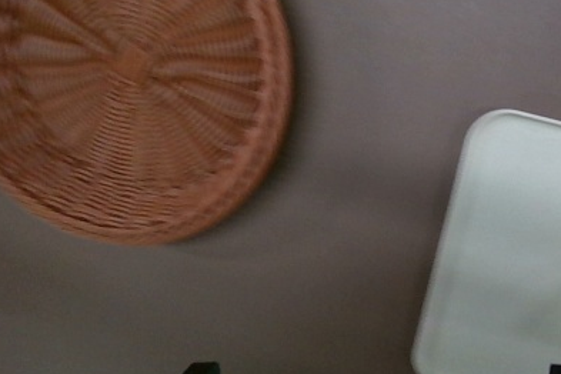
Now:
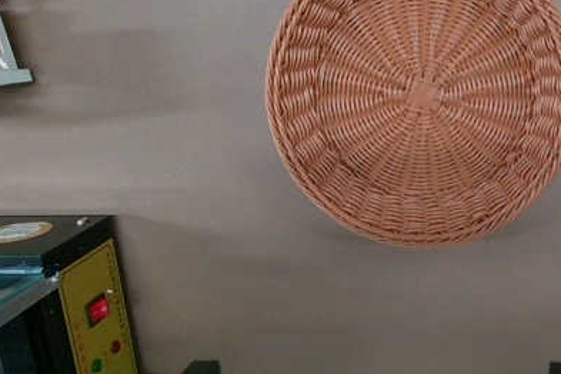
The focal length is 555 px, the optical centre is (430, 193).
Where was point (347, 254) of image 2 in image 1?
[29, 224]
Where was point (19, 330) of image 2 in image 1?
out of view
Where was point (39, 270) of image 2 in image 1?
out of view
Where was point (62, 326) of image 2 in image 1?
out of view
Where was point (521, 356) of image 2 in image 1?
out of view
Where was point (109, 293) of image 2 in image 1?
out of view
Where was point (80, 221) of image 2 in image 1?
out of view
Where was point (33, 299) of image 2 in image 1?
out of view
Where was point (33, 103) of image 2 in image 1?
out of view
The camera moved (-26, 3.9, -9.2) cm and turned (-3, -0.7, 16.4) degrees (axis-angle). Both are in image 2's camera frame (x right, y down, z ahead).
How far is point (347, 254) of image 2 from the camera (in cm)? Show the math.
Same point in image 1: (29, 224)
Lens distortion: small
With the camera's turn undone = (29, 224) rotated by (3, 0.7, -16.4) degrees = (62, 304)
Shift in x = 62 − 347 = -285 px
Pixels from centre = 62 − 430 = -368 px
Depth = (focal length × move right − pixels from centre × move ahead) / shift = (555 × (-26) − (-368) × (-9.2)) / (-285) = (-14430 − 3385.6) / (-285) = -17815.6 / (-285) = 62.5 cm
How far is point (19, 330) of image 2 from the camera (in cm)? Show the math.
Same point in image 1: out of view, so can't triangulate
Estimated depth ≈ 52.0 cm
